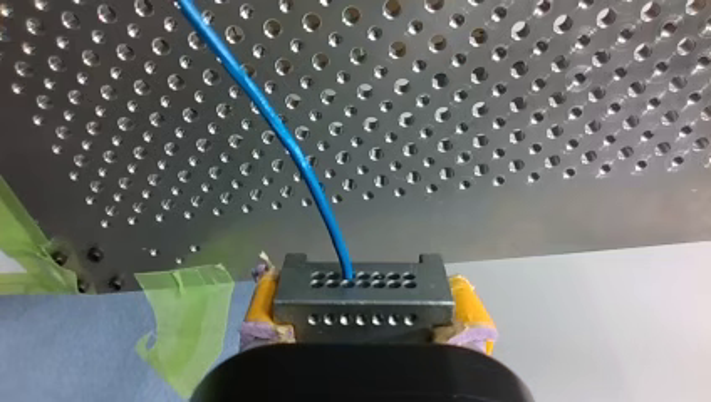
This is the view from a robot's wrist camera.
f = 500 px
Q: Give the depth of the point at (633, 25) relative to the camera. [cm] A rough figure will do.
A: roughly 24 cm
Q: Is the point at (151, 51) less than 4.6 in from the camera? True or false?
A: false
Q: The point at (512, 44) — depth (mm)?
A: roughly 252 mm
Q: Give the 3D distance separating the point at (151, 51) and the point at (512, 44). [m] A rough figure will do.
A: roughly 0.18 m
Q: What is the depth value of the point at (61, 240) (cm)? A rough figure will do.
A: roughly 36 cm
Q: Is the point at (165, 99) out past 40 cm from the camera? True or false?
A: false
